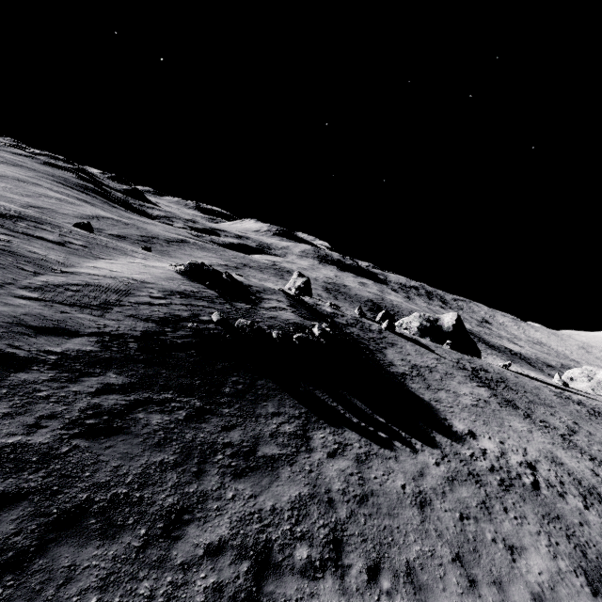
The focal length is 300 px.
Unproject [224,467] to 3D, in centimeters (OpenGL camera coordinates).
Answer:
(-226, -493, -888)

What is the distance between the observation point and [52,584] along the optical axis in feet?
16.1

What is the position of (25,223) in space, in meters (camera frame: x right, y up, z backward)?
(-19.41, 5.47, -21.23)

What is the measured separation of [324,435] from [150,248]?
36359 millimetres

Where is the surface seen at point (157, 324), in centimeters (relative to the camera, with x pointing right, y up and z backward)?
(-716, -120, -1502)

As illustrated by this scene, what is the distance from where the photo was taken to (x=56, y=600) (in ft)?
15.6

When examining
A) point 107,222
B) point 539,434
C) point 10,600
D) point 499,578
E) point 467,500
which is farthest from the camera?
point 107,222

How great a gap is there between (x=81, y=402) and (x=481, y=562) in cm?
1288

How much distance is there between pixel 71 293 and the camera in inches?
567

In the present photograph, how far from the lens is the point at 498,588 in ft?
27.8

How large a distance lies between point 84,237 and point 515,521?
32172mm

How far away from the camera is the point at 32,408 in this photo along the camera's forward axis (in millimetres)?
7758

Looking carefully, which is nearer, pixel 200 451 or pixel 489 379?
pixel 200 451

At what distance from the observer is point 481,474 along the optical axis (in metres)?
14.1

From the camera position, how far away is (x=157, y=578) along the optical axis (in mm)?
5684

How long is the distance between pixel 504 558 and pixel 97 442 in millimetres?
12753

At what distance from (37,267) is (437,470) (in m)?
21.6

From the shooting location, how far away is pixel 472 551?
31.0 feet

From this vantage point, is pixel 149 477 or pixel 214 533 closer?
pixel 214 533

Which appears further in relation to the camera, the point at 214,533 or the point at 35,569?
the point at 214,533

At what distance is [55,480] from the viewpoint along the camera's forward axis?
20.9 ft

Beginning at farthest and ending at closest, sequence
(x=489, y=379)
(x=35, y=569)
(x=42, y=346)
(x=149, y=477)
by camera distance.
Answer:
1. (x=489, y=379)
2. (x=42, y=346)
3. (x=149, y=477)
4. (x=35, y=569)

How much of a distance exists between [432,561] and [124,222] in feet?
301
